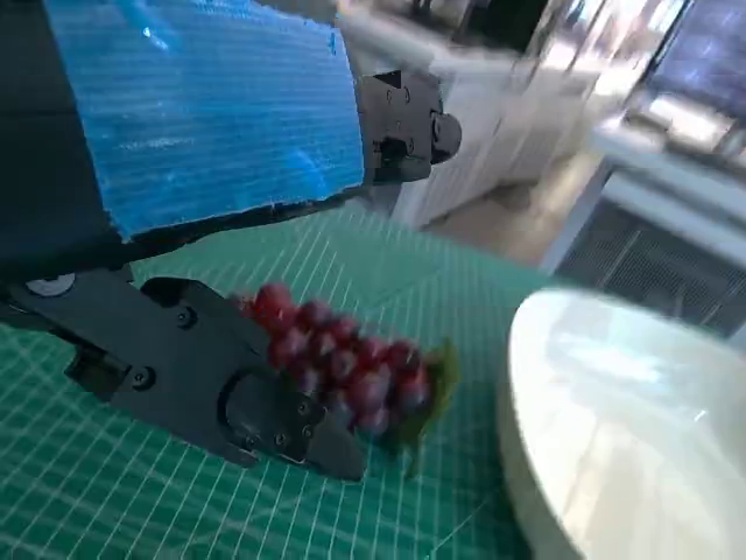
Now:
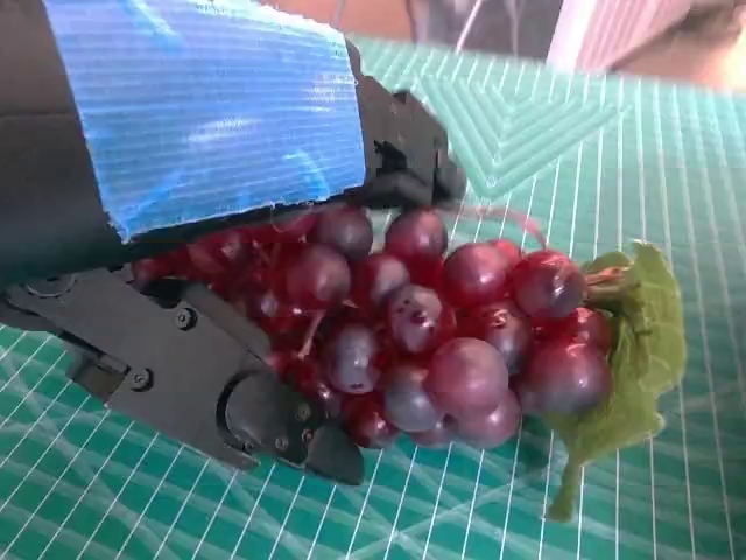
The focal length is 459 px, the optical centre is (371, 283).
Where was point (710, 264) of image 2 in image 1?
[486, 358]
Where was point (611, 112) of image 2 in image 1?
[440, 264]
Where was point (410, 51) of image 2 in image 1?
hidden
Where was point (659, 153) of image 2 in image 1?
[465, 293]
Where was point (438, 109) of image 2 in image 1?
[338, 246]
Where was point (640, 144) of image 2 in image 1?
[455, 286]
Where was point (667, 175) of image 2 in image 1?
[468, 307]
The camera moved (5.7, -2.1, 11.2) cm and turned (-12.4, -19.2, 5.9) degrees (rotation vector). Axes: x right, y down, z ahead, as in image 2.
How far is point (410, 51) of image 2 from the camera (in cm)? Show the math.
Same point in image 1: hidden, so can't triangulate
Depth ≈ 31.8 cm
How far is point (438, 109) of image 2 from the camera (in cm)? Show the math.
Same point in image 1: (338, 246)
Lens distortion: small
With the camera's turn undone = (338, 246) rotated by (12.4, 19.2, -5.9) degrees = (488, 134)
Parallax in x = 488 - 438 = 50 px
Pixels from centre = 488 - 371 = 117 px
Depth = (focal length · move right - pixels from centre · move ahead) / parallax = (459 · 5.7 - 117 · 11.2) / 50 = (2616.3 - 1310.4) / 50 = 1305.9 / 50 = 26.1 cm
